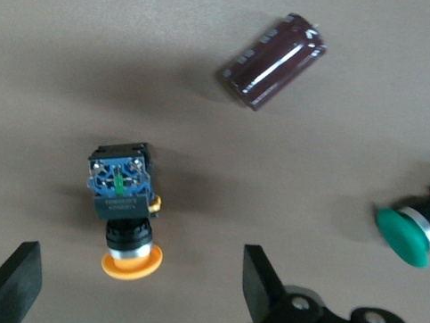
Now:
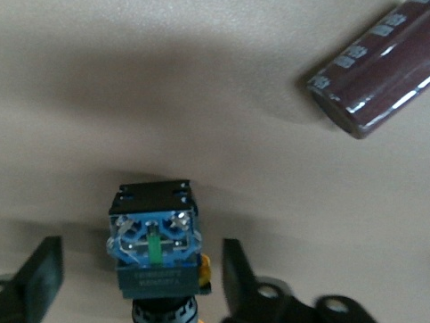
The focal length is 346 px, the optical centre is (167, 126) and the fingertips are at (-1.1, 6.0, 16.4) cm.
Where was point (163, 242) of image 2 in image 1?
[124, 179]
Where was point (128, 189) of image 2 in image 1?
[104, 148]
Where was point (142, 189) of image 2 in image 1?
[113, 147]
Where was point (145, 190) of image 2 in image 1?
[115, 147]
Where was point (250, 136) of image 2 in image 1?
[188, 111]
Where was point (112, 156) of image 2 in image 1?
[93, 125]
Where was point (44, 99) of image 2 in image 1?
[46, 85]
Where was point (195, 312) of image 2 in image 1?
[149, 233]
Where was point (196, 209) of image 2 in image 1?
[147, 158]
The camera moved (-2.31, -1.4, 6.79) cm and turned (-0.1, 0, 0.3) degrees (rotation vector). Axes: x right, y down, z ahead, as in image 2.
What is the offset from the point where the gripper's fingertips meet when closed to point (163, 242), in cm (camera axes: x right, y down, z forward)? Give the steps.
Match in image 1: (124, 179)
Lens distortion: small
Without the rotation = (124, 179) rotated by (0.1, 0, -0.3) degrees = (124, 179)
Parallax in y = 179 - 242 = -63 px
Pixels from centre = 179 - 126 = 53 px
Depth = (focal length * move down - pixels from centre * move ahead) / parallax = (346 * (-1.4) - 53 * 6.79) / (-63) = (-484.4 - 359.87) / (-63) = -844.27 / (-63) = 13.4 cm
Right of the camera = (x - centre x) * depth / focal length = (163 - 167) * 13.4 / 346 = -0.2 cm
Down from the camera = (y - centre y) * depth / focal length = (242 - 126) * 13.4 / 346 = 4.5 cm
From the fingertips = (right, down, depth) - fingertips = (-0.2, 4.5, 13.4) - (-1.1, 6.0, 16.4) = (0.9, -1.5, -3.0) cm
If I closed now, would that point be between the fingertips? maybe
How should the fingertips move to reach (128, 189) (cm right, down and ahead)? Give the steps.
Match in image 1: (104, 148)
Lens distortion: small
Without the rotation = (104, 148) rotated by (0.1, 0, -0.3) degrees = (104, 148)
Parallax in y = 148 - 189 = -41 px
Pixels from centre = 148 - 126 = 22 px
Depth = (focal length * move down - pixels from centre * move ahead) / parallax = (346 * (-1.4) - 22 * 6.79) / (-41) = (-484.4 - 149.38) / (-41) = -633.78 / (-41) = 15.5 cm
Right of the camera = (x - centre x) * depth / focal length = (128 - 167) * 15.5 / 346 = -1.7 cm
Down from the camera = (y - centre y) * depth / focal length = (189 - 126) * 15.5 / 346 = 2.8 cm
From the fingertips = (right, down, depth) - fingertips = (-1.7, 2.8, 15.5) - (-1.1, 6.0, 16.4) = (-0.6, -3.2, -0.9) cm
If I closed now, would that point be between the fingertips? no
